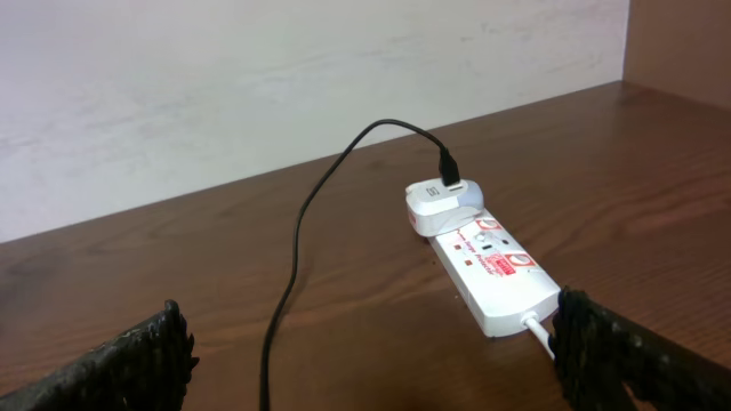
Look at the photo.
Please tell me the depth of the spot at pixel (674,249) as seen from the camera. (in meters) A rough figure will do. Number only.
0.30

What depth would a depth sensor at the camera report for the spot at pixel (701,41)? (in meters) A rough figure will do. Number only.
0.49

which one is more distant the spot at pixel (540,388) or the spot at pixel (524,148)
spot at pixel (524,148)

quick q: the spot at pixel (158,391) farther from cam than the spot at pixel (127,85)?
No.

Would you say the spot at pixel (93,138) sits under 0.8 metres away from the camera?
Yes.

